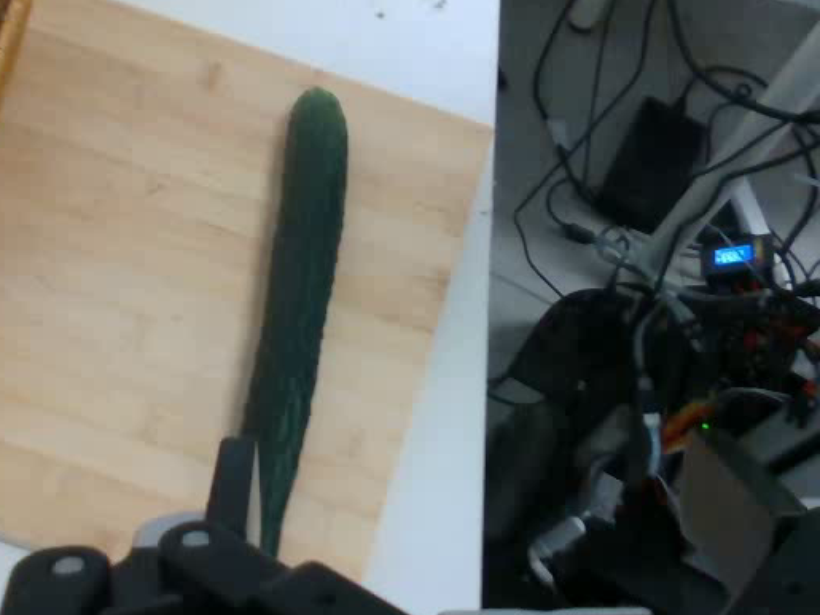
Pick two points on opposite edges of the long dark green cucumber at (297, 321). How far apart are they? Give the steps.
Real size ≈ 3.5 cm
Endpoints: (264, 317), (324, 326)
Size in pixels = √((324 - 264)² + (326 - 317)²) = 61 px
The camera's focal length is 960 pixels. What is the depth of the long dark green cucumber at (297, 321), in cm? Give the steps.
Distance from the camera = focal length · real size / size in pixels = 960 · 3.5 / 61 = 55.1 cm
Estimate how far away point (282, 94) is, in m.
0.639
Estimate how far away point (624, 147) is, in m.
1.792
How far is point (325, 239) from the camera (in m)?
0.566
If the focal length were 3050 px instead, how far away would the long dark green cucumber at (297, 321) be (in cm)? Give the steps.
Distance from the camera = focal length · real size / size in pixels = 3050 · 3.5 / 61 = 175.0 cm
